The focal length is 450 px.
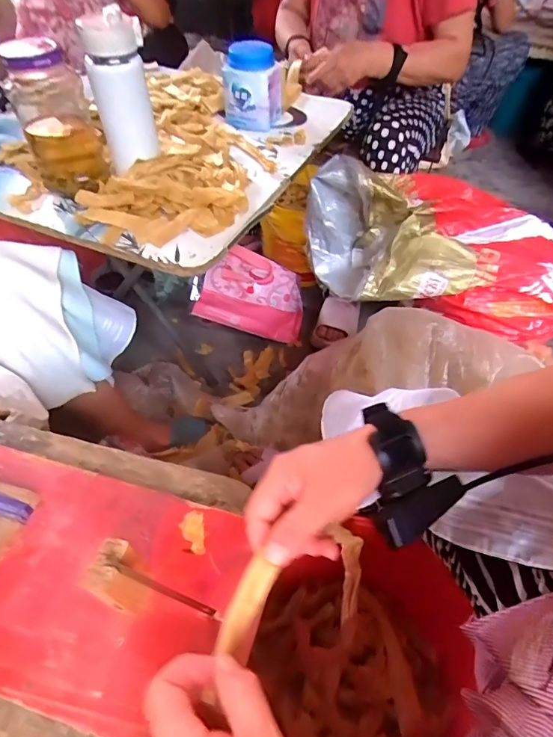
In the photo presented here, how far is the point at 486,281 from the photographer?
32.58 inches

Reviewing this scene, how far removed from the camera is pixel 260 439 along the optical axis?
0.927 m

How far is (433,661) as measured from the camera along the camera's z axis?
538mm

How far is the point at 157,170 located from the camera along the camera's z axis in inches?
24.77

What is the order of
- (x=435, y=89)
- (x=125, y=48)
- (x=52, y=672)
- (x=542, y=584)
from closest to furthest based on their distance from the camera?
(x=52, y=672), (x=542, y=584), (x=125, y=48), (x=435, y=89)

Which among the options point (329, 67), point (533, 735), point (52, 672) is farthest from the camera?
point (329, 67)

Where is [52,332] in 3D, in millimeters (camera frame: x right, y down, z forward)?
(-311, -50, 628)

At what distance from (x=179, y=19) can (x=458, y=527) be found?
2820 mm

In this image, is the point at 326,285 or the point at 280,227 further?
the point at 280,227

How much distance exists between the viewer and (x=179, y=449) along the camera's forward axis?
85.2 cm

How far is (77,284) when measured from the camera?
65.4cm

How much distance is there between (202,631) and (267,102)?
77.8 centimetres

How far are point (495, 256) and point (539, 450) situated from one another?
0.620 meters

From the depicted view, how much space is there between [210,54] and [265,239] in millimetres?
573

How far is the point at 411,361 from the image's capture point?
70.5cm

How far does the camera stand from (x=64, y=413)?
0.764 m

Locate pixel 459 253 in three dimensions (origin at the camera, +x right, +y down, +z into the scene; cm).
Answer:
(34.2, -21.5, 82.6)

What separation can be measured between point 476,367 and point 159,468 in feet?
1.582

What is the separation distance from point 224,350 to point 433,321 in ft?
1.849

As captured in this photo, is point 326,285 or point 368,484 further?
point 326,285

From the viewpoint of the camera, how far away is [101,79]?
0.571 meters

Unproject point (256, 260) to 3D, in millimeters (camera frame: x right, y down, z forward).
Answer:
(-48, -264, 1089)

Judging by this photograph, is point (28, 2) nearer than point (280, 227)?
No
